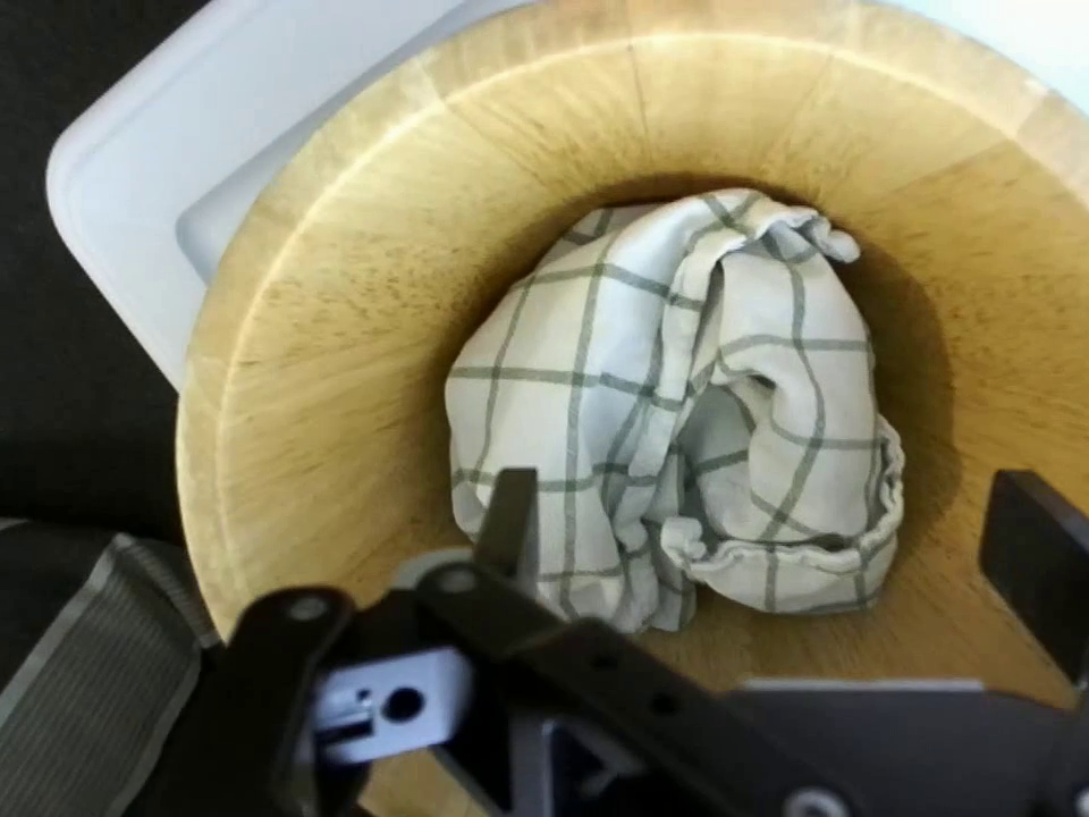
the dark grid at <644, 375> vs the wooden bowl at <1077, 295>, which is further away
dark grid

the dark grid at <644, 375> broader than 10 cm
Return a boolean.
True

